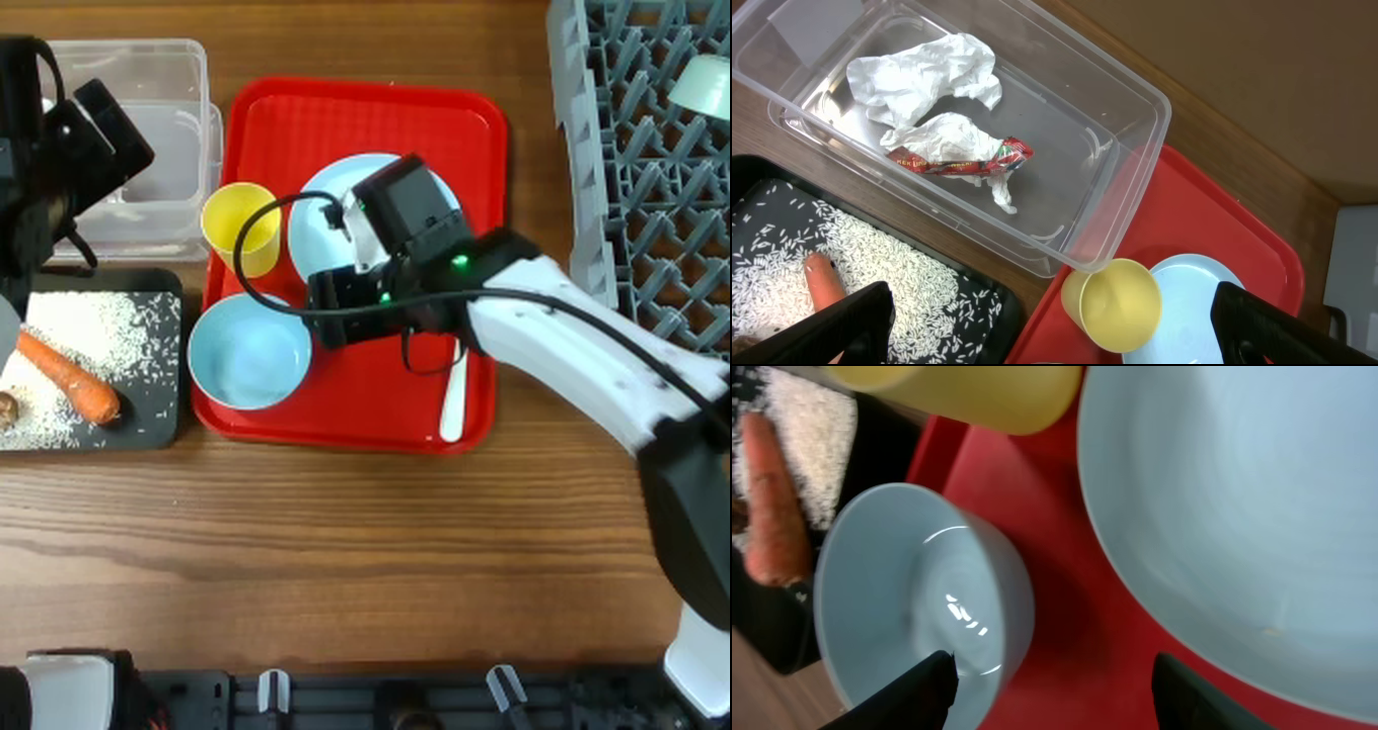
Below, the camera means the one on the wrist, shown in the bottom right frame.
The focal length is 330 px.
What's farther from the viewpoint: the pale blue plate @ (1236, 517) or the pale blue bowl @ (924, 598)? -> the pale blue bowl
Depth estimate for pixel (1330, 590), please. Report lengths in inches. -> approx. 4.5 inches
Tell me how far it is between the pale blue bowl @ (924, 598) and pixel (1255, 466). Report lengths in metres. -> approx. 0.186 metres
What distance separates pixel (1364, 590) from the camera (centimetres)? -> approx. 11.1 centimetres
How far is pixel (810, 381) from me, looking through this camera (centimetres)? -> approx. 24.4 centimetres
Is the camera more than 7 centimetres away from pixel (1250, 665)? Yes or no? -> yes
